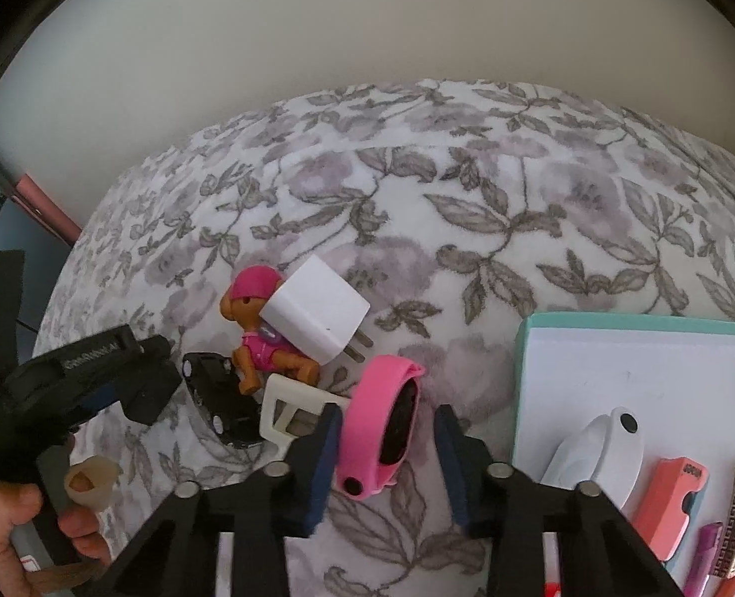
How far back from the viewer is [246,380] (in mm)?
150

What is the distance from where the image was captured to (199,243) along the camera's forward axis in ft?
0.832

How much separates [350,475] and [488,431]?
7.2cm

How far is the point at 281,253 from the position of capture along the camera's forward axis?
218 mm

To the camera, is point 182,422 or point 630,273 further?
point 182,422

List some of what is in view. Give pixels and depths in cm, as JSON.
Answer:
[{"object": "white charger plug", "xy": [319, 314], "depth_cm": 14.1}, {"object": "teal-rimmed white tray", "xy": [630, 359], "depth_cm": 11.7}, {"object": "pink cap", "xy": [256, 282], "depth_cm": 16.6}, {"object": "black toy car", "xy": [219, 399], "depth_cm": 14.8}]

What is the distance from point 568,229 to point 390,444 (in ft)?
0.549

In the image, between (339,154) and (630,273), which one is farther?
(339,154)

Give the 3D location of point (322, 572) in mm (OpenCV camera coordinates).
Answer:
(-27, 142, 113)

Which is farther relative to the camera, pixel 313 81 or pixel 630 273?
pixel 313 81

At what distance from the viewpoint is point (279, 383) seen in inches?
5.36

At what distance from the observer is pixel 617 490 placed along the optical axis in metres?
0.063

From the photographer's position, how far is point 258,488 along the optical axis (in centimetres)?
6.5

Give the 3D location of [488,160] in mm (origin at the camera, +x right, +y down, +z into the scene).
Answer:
(84, -100, 192)

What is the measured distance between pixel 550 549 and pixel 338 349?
14.5cm

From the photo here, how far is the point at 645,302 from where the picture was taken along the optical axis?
13.0 centimetres

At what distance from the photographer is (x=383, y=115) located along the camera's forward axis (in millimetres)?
274

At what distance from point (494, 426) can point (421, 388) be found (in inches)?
1.64
